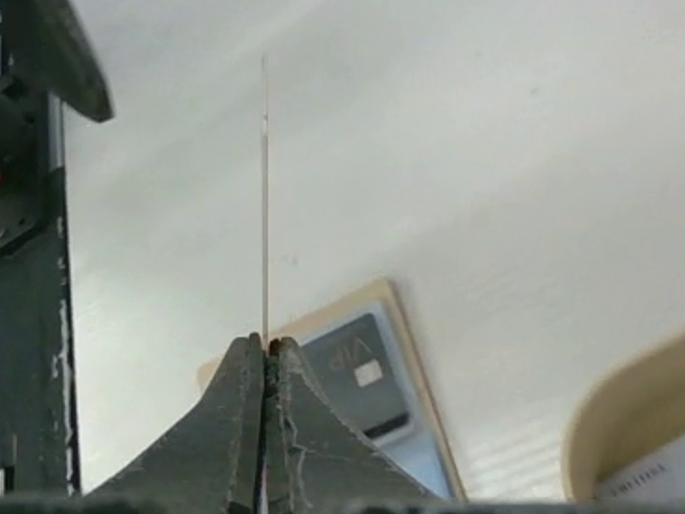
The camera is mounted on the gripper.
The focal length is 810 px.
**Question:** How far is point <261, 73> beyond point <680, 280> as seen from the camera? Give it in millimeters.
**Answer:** Point <261, 73> is 181 mm farther back.

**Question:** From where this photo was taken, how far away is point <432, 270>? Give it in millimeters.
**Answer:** Point <432, 270> sits about 360 mm away.

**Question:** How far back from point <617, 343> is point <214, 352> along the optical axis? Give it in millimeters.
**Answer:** Estimated 89 mm.

